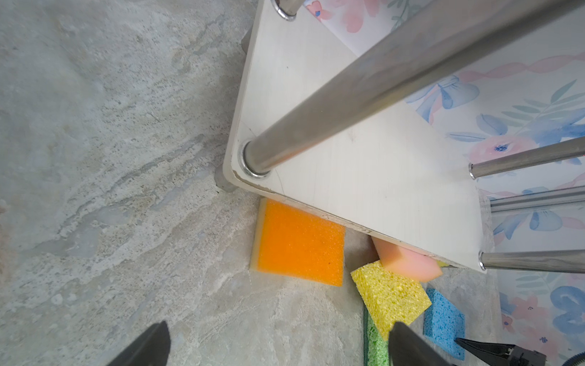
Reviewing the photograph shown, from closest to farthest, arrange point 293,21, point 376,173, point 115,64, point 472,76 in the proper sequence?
point 115,64 → point 293,21 → point 376,173 → point 472,76

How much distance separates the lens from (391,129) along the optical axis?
330 millimetres

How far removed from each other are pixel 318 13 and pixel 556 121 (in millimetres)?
514

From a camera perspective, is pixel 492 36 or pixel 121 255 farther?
pixel 121 255

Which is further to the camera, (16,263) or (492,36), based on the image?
(16,263)

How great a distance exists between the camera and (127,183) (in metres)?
0.187

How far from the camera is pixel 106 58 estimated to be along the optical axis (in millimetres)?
198

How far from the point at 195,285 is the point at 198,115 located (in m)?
0.149

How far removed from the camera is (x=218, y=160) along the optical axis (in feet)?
0.786

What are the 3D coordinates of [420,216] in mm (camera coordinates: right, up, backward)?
(171, -44, -332)

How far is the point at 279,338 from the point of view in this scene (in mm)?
237

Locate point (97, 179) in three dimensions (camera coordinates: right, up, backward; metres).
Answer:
(-0.148, 0.003, -0.175)

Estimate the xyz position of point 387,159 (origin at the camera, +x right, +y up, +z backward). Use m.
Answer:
(0.116, 0.026, -0.309)

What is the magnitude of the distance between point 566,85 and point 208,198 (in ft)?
2.042

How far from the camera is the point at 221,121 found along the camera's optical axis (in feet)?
0.823

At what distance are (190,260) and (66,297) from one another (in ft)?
0.273

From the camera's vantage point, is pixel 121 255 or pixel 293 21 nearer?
pixel 121 255

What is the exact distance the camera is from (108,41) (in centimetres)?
20.2

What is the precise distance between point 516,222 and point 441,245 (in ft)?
1.963

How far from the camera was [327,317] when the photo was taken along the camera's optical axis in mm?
283

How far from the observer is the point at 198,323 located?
195mm

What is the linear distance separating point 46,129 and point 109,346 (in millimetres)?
150

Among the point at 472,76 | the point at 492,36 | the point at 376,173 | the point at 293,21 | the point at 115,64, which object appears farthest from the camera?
the point at 472,76
